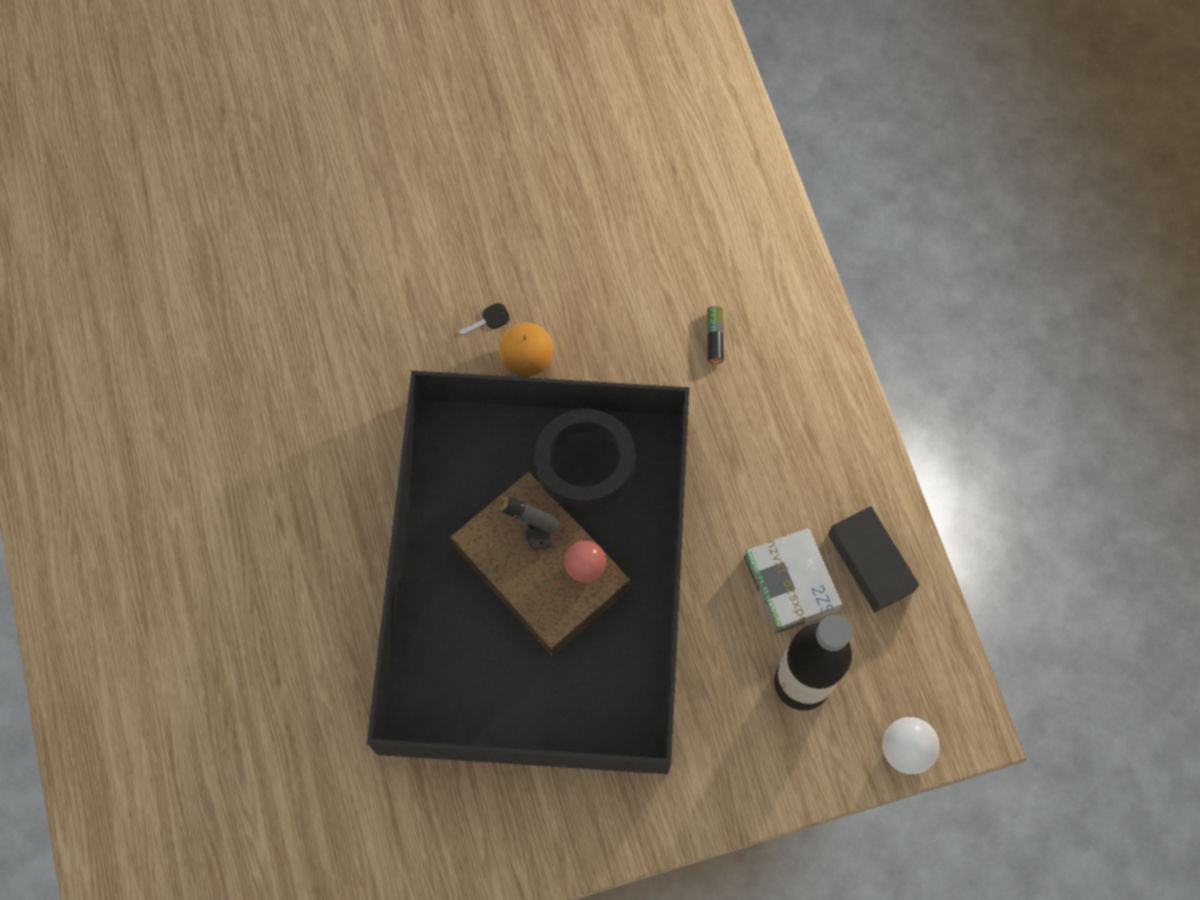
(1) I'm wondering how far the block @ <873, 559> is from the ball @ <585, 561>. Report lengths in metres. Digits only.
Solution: 0.31
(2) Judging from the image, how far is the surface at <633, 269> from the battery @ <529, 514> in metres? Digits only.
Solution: 0.35
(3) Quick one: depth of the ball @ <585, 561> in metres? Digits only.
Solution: 1.51
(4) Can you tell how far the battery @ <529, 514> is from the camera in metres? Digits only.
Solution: 1.54
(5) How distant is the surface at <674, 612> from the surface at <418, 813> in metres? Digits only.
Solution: 0.33
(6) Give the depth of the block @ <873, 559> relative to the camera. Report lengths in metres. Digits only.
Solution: 1.57
